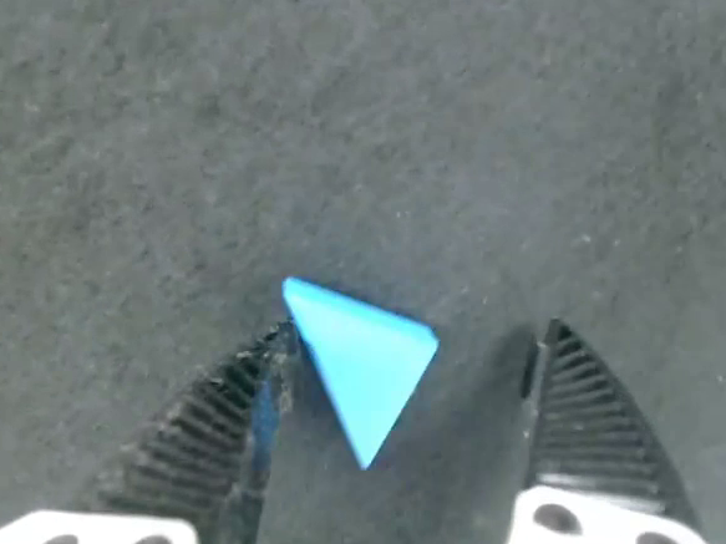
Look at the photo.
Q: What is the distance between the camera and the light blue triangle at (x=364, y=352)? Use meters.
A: 0.123
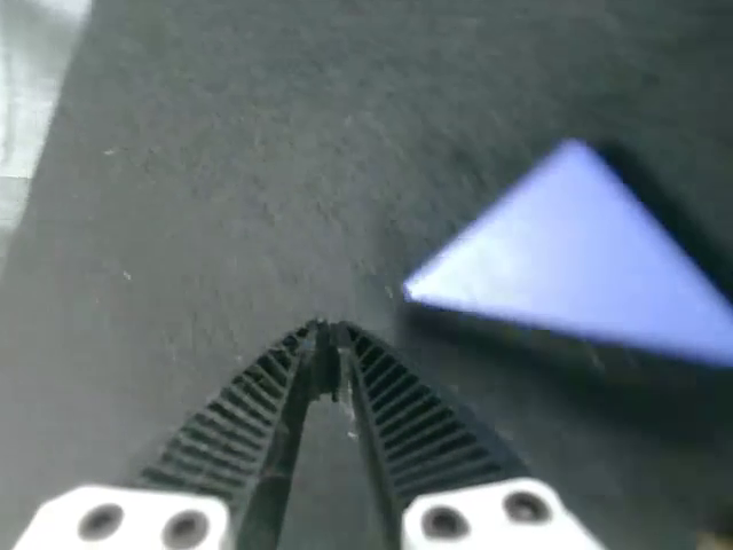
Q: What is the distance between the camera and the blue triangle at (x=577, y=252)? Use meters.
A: 0.111
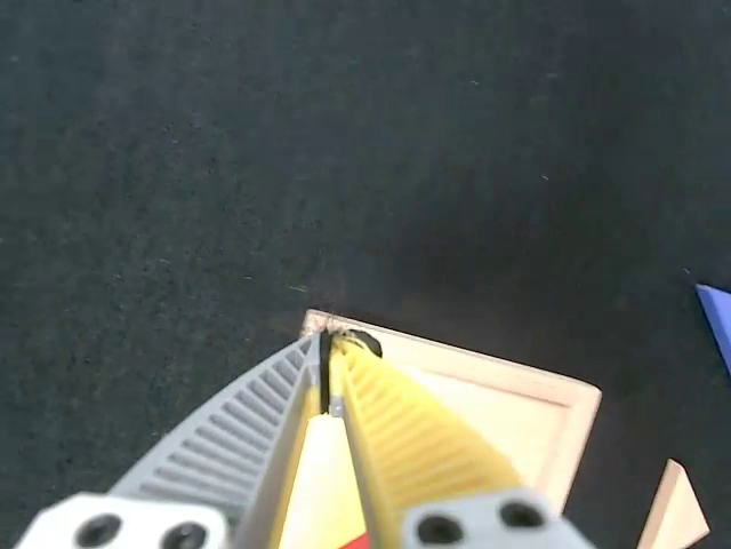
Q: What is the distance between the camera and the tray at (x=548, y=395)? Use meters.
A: 0.198
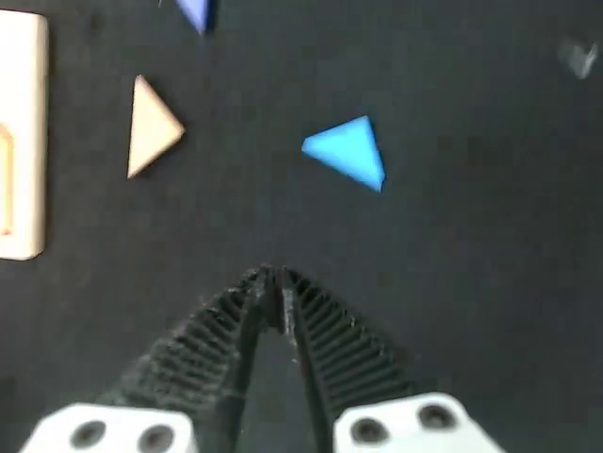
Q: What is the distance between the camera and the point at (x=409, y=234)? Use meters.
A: 0.254
